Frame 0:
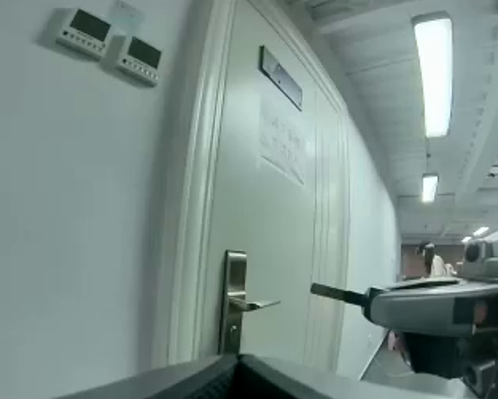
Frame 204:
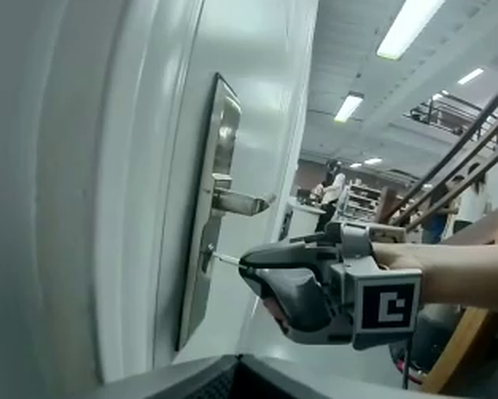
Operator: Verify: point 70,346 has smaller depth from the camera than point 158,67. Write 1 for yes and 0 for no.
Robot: 1
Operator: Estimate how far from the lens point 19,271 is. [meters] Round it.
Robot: Point 19,271 sits about 0.07 metres away.
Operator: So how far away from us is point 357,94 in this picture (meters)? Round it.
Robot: Point 357,94 sits about 2.68 metres away.
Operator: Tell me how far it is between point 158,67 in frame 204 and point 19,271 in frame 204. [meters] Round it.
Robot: That's roughly 0.11 metres.
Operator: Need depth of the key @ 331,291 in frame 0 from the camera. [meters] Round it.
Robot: Roughly 0.19 metres.
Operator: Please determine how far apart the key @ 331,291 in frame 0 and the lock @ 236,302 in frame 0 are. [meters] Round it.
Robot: Roughly 0.41 metres in a straight line.
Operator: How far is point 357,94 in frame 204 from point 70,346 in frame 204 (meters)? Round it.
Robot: I'd say 3.22 metres.
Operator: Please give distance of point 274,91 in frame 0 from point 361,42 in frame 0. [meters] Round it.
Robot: My estimate is 1.15 metres.
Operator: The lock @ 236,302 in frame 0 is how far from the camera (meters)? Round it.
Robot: Maybe 0.55 metres.
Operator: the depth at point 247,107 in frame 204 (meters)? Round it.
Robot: I'd say 0.38 metres.
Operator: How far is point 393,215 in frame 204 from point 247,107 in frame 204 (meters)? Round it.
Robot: Around 3.15 metres, point to point.
